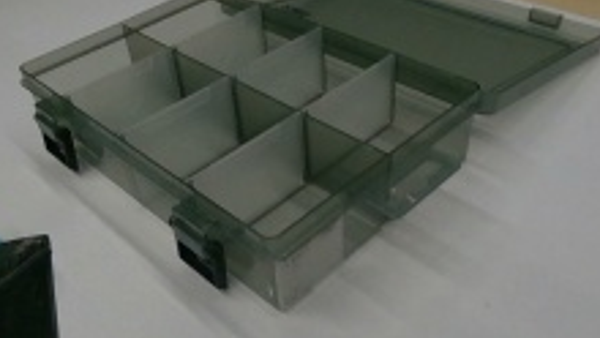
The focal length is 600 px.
Question: For this image, determine the depth of point (598, 293). (Unit: inches) Digits only.
Answer: 8.8

Question: Would you say point (290, 233) sits under 10 inches away from the camera? (yes/no)
Answer: Yes

Question: In this picture, how far from the camera is point (195, 200)? (Unit: inches) Digits only.
Answer: 8.8

Question: Judging by depth only, is point (435, 36) nearer to the viewer than point (20, 279)? (yes/no)
Answer: No

Question: Find which of point (309, 317) and point (568, 110) lies farther from the camera.
Answer: point (568, 110)

